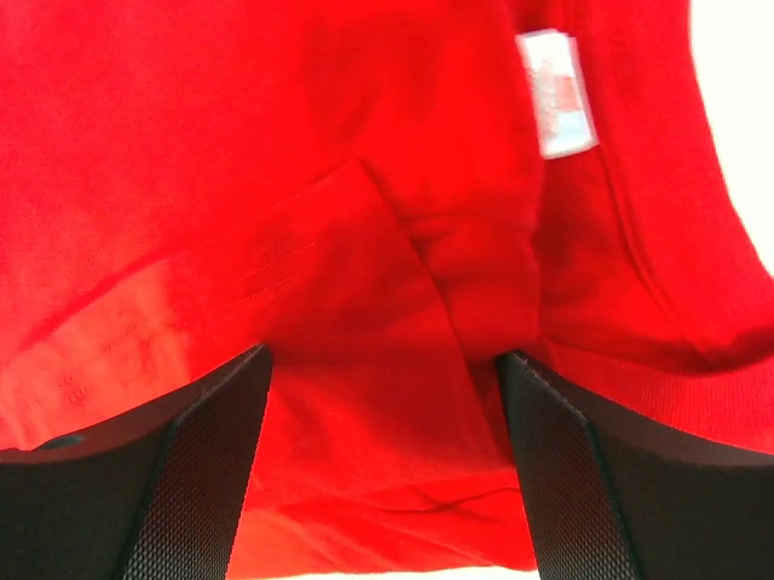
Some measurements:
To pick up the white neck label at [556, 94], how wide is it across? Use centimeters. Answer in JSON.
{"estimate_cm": 1.2}

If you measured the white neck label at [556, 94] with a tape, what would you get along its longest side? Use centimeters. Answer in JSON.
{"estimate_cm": 2.9}

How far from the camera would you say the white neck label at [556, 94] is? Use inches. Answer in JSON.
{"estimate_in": 4.4}

